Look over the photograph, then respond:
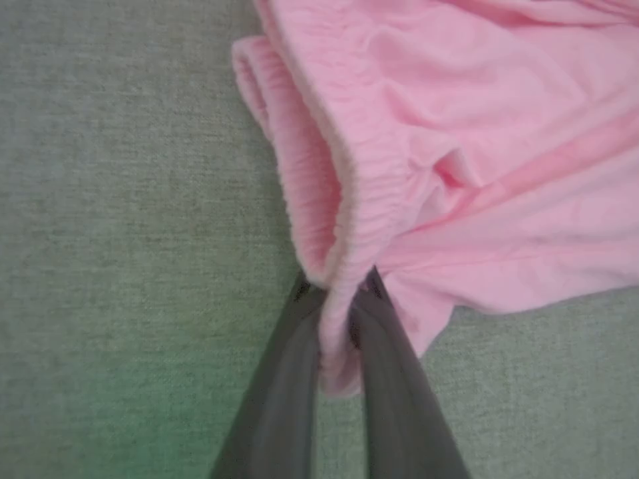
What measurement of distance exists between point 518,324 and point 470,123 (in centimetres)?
7.8

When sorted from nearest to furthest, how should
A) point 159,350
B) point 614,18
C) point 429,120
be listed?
1. point 159,350
2. point 429,120
3. point 614,18

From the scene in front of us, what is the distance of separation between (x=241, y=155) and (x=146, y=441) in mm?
84

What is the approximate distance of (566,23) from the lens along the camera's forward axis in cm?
13.7

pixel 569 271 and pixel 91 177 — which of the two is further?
pixel 569 271

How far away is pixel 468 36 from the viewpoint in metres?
0.12

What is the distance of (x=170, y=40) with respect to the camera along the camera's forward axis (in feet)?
0.33

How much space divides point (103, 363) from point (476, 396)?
0.388 feet

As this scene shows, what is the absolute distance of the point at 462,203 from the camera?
11.5cm

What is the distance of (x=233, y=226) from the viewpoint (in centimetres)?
9.9

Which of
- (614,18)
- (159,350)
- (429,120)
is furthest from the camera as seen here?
(614,18)

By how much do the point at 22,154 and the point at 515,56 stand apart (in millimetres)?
168

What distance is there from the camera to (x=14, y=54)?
91mm

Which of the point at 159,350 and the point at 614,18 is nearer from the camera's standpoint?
the point at 159,350

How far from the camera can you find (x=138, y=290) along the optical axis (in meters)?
0.09

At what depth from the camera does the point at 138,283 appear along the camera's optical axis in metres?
0.09

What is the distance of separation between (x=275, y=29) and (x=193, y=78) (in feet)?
0.10

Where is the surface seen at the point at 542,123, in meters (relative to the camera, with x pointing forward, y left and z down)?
(0.126, -0.089, -0.047)

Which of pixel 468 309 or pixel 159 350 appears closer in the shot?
pixel 159 350

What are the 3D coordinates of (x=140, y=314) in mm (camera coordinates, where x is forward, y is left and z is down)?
(91, 49, 20)

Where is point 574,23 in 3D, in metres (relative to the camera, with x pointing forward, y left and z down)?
(0.138, -0.115, -0.098)

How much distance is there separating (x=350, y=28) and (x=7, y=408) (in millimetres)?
148

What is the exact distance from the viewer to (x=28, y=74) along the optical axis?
0.09 meters
